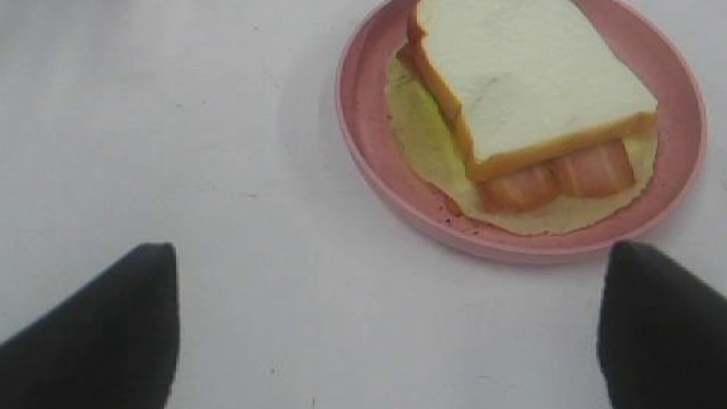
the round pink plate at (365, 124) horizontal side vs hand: Left.
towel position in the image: Not in this picture.
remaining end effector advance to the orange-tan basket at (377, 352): Not in frame.
